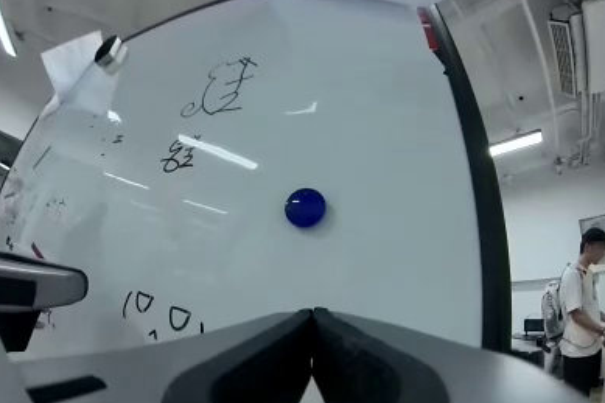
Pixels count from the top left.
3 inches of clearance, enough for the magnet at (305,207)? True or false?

True.

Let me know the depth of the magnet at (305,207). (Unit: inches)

Around 6.4 inches.

